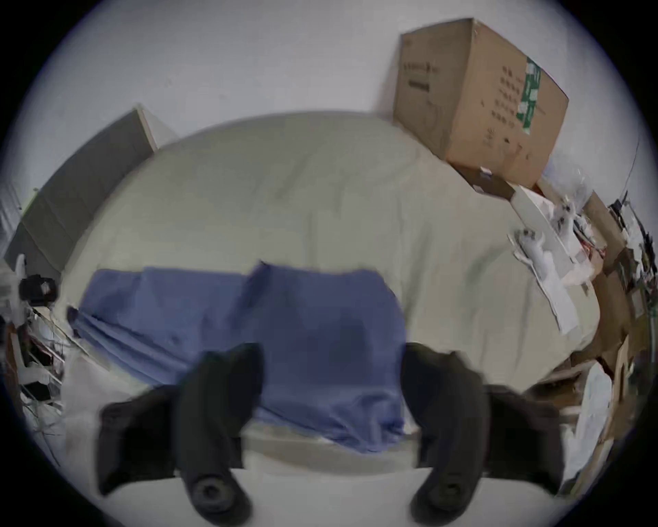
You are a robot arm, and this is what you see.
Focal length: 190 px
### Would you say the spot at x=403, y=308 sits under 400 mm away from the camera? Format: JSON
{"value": true}

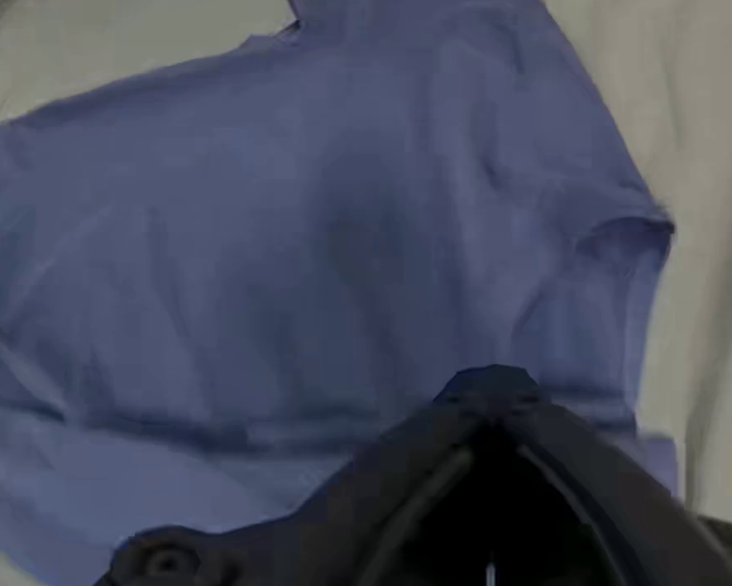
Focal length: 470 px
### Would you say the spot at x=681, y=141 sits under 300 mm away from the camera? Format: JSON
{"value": true}

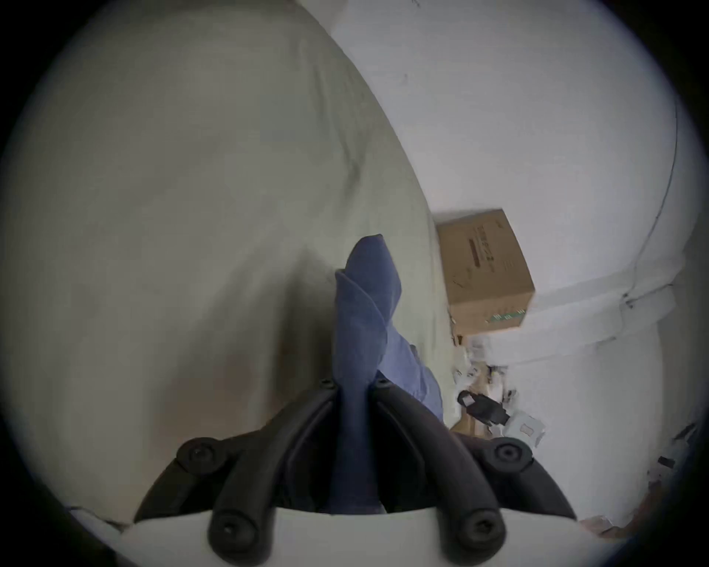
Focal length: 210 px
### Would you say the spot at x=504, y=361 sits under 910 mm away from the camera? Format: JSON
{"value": false}

